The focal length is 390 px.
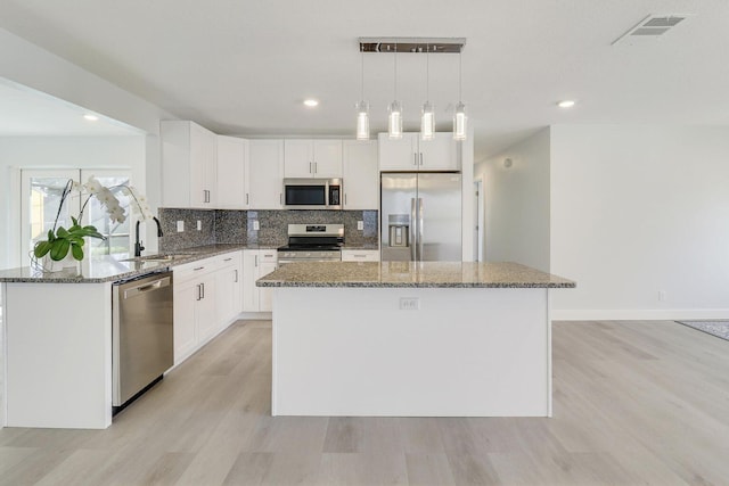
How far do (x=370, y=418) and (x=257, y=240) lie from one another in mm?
3381

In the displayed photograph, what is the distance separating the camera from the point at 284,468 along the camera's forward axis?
1946 mm

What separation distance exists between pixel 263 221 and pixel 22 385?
10.6ft

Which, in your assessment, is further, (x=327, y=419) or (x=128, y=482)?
(x=327, y=419)

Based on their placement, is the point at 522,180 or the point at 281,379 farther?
the point at 522,180

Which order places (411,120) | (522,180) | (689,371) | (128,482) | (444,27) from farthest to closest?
(522,180)
(411,120)
(689,371)
(444,27)
(128,482)

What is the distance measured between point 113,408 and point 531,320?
2.65 metres

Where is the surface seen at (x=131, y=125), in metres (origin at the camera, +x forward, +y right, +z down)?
(3.60, -2.12, -1.07)

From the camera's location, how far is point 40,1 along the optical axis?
6.73 feet

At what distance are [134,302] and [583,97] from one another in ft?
13.2

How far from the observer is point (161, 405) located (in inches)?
103

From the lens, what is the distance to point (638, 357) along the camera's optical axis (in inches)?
137

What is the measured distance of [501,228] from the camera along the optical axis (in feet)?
20.8

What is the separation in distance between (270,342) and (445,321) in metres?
2.16

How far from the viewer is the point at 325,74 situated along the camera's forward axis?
304cm

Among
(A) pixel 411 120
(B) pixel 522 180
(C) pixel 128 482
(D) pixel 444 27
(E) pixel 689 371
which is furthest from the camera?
(B) pixel 522 180

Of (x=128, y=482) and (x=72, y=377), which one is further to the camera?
(x=72, y=377)

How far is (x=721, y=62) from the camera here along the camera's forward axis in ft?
9.20

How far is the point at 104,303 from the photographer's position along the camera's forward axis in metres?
2.31

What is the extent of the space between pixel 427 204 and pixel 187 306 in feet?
8.73

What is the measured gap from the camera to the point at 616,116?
4262 millimetres

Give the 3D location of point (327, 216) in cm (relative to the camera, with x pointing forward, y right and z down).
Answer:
(525, -49, -35)

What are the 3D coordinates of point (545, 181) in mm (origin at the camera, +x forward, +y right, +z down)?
(4863, 2227, -759)
